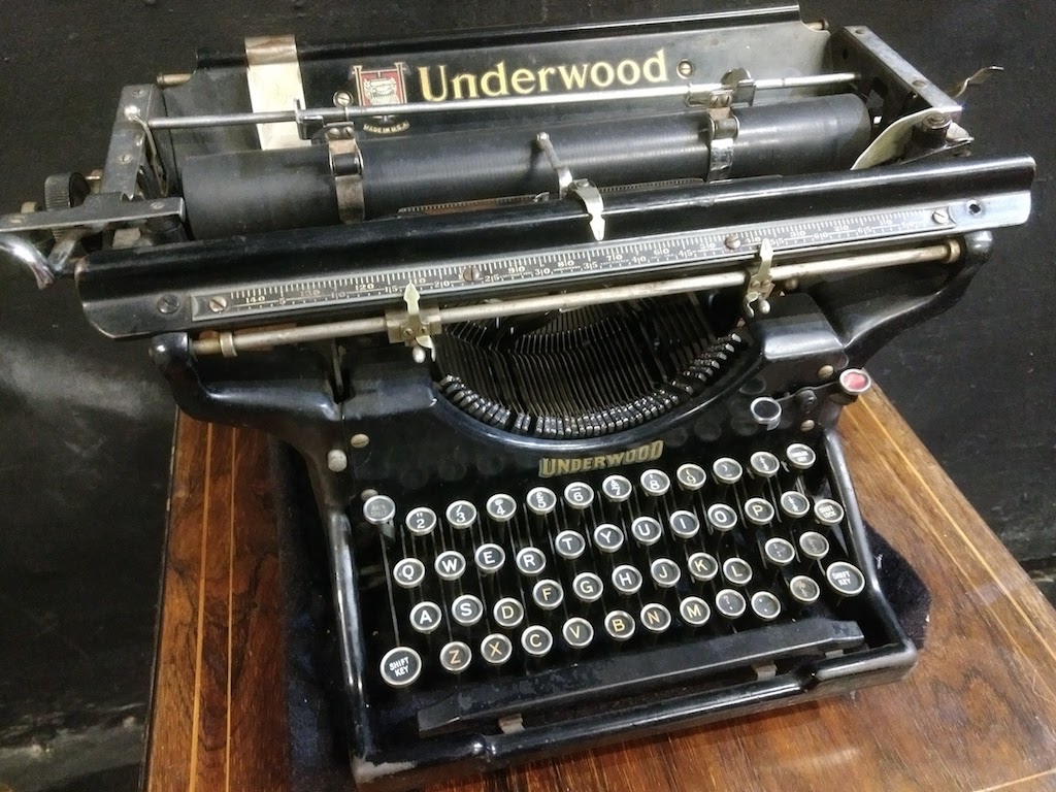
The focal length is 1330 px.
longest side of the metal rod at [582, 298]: 0.32 m.
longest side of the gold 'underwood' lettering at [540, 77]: 0.12 m.
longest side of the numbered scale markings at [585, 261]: 0.34 m.
